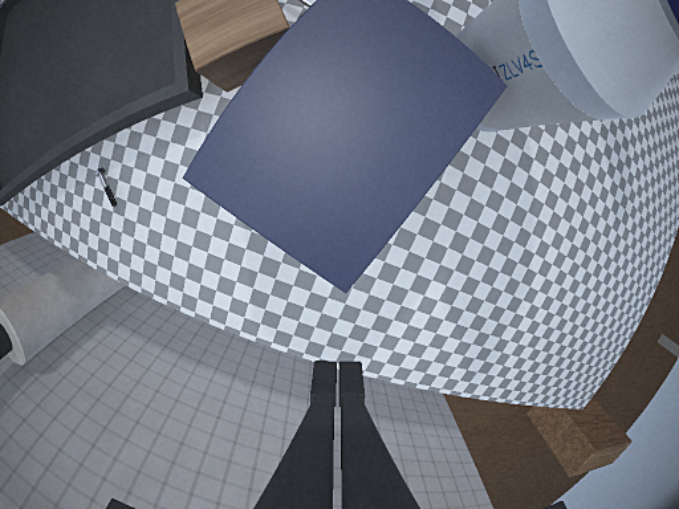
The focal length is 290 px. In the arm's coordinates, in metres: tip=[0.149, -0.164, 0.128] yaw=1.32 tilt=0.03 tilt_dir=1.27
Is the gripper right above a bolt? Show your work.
Bolt: at (106, 186)
Where the gripper would land: (334, 293)
Gap right in the picture ≈ -0.164 m
Gap up in the picture ≈ 0.080 m
Picture right, in the arm's axes = (cos(yaw), sin(yaw)) = (cos(1.32), sin(1.32)) = (0.248, 0.969)
Picture up, in the arm's axes = (-sin(yaw), cos(yaw)) = (-0.969, 0.248)
Move = gap right · picture right + gap up · picture up = -0.164 · (0.248, 0.969) + 0.080 · (-0.969, 0.248) = (-0.118, -0.139) m
Goal = tip + move = (0.149, -0.164) + (-0.118, -0.139) = (0.031, -0.303) m
Distance to move = √((-0.118)² + (-0.139)²) = 0.182 m
Lined up (within 0.02 m)? 0.182 ≥ 0.02, so no
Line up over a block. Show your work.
Block: at (230, 36)
Where the gripper would land: (334, 293)
Gap right in the picture ≈ -0.050 m
Gap up in the picture ≈ 0.147 m
Picture right, in the arm's axes = (cos(yaw), sin(yaw)) = (cos(1.32), sin(1.32)) = (0.248, 0.969)
Picture up, in the arm's axes = (-sin(yaw), cos(yaw)) = (-0.969, 0.248)
Move = gap right · picture right + gap up · picture up = -0.050 · (0.248, 0.969) + 0.147 · (-0.969, 0.248) = (-0.155, -0.012) m
Goal = tip + move = (0.149, -0.164) + (-0.155, -0.012) = (-0.006, -0.176) m
Distance to move = √((-0.155)² + (-0.012)²) = 0.155 m
Lined up before moving (within 0.02 m)? 0.155 ≥ 0.02, so no
